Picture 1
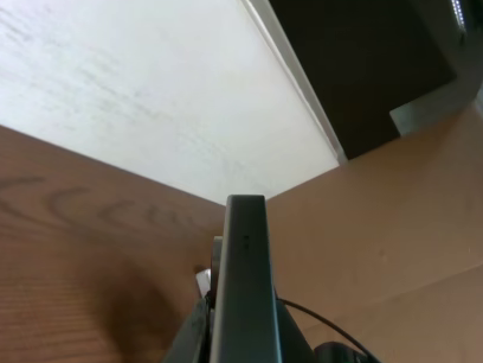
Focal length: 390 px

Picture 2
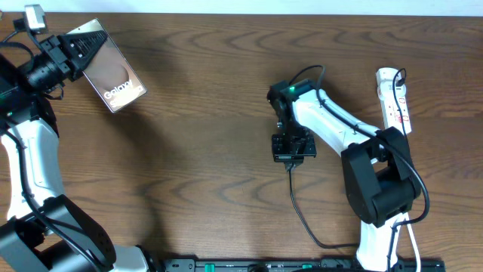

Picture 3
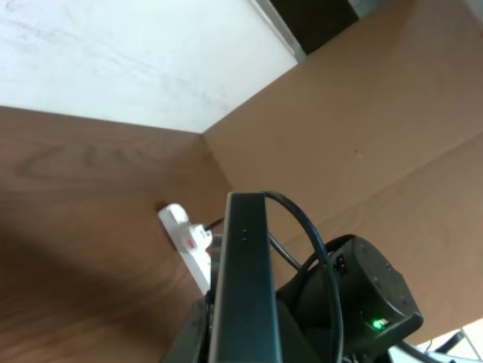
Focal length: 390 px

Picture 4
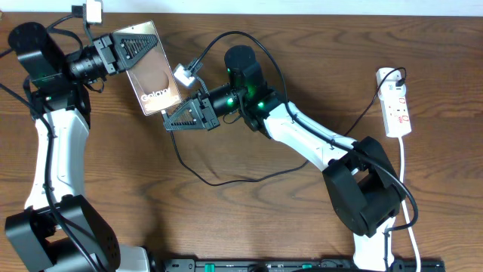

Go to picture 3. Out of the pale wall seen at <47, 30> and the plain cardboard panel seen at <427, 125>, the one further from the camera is the plain cardboard panel.
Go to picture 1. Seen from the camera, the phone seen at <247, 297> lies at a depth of 7.9 cm.
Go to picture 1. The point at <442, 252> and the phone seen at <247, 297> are 108.2 cm apart.
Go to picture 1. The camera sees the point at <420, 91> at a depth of 94.7 cm.
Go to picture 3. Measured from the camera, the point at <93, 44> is 54.3 cm away.
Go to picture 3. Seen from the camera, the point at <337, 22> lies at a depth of 99.4 cm.
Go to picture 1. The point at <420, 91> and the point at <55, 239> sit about 87.1 cm from each other.
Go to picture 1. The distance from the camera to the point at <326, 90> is 81.1 cm.
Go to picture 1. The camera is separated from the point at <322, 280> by 112.0 cm.
